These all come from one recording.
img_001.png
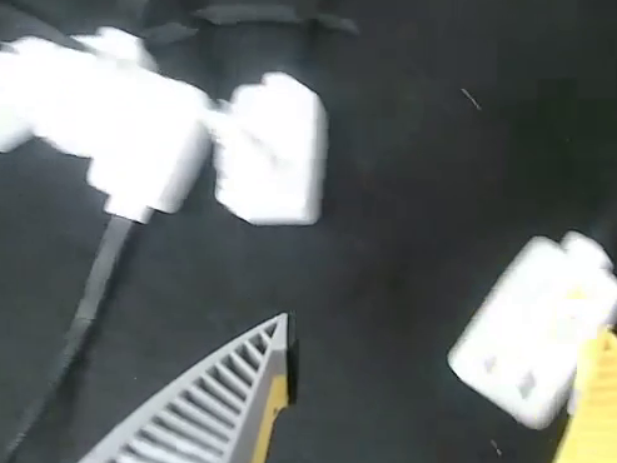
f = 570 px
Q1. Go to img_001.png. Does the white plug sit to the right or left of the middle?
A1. Right.

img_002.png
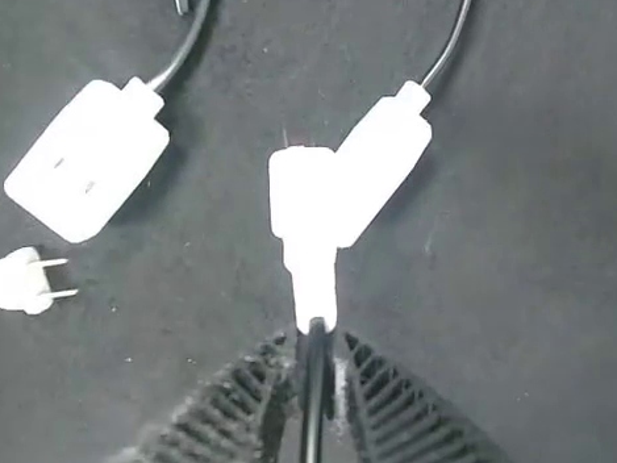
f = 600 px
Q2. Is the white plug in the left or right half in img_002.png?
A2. Left.

